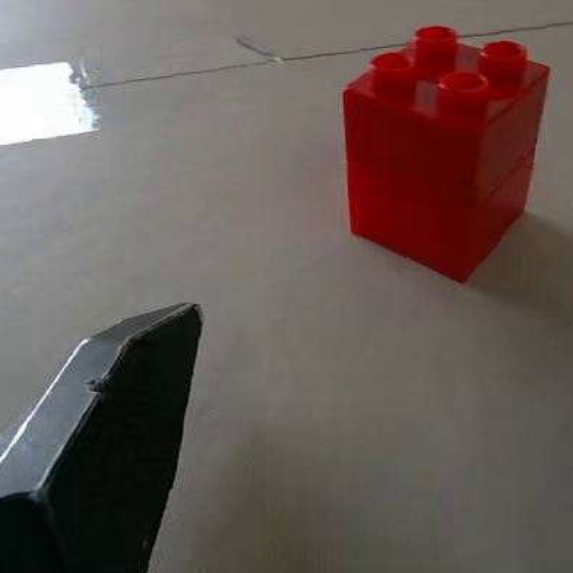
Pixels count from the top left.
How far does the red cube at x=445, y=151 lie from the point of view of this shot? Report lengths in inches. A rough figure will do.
It's 5 in away.

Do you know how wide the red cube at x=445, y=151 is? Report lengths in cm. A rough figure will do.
Looks like 5 cm.

